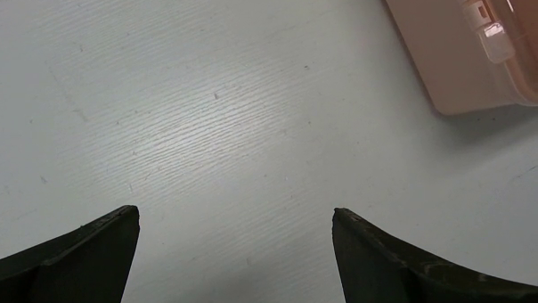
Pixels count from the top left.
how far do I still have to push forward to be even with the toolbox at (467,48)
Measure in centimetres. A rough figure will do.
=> 16 centimetres forward.
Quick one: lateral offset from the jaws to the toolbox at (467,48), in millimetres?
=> Roughly 171 millimetres to the right for the toolbox at (467,48).
